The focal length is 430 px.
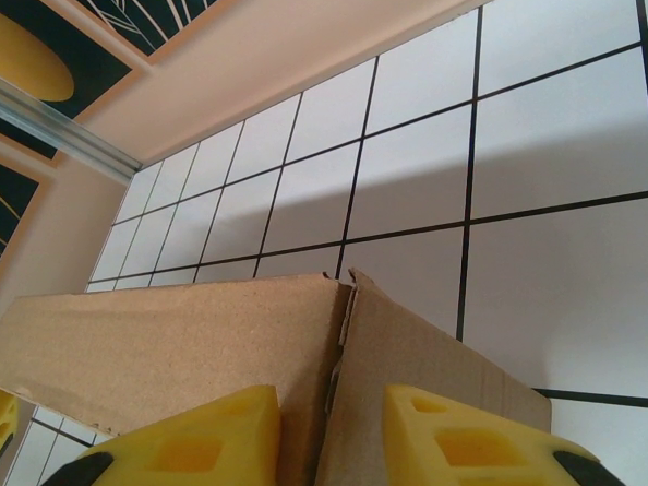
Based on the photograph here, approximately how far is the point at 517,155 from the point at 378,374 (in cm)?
21.4

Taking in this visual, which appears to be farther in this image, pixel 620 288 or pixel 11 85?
pixel 11 85

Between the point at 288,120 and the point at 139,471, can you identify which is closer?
the point at 139,471

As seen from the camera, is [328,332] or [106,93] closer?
[328,332]

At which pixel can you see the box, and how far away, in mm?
[169, 344], 138 mm

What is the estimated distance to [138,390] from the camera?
0.140m

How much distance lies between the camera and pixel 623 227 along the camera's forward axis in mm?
213

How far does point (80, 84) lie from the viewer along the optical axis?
2.021 feet

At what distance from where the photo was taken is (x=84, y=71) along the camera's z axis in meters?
0.587

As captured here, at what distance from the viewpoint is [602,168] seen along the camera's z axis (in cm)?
23.2

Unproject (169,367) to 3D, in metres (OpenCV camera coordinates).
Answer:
(-0.048, 0.039, 0.133)

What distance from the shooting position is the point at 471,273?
10.08 inches

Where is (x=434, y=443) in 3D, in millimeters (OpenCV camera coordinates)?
(17, 31, 65)

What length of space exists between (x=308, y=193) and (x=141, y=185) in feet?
1.348

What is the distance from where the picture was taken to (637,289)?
19.8cm

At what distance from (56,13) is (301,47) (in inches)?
11.73

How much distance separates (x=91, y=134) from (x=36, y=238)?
0.193 meters

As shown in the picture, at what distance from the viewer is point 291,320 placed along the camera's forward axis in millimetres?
107
